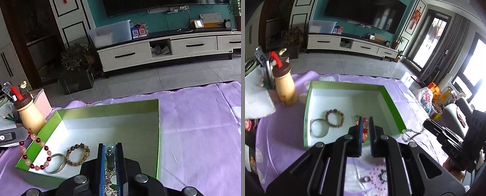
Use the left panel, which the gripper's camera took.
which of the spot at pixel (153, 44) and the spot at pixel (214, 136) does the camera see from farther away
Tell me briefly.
The more distant is the spot at pixel (153, 44).

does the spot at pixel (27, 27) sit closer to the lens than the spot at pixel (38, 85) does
no

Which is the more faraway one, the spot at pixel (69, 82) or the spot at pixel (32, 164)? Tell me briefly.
The spot at pixel (69, 82) is deeper.

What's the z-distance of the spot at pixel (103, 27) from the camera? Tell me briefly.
1.63 metres, roughly.

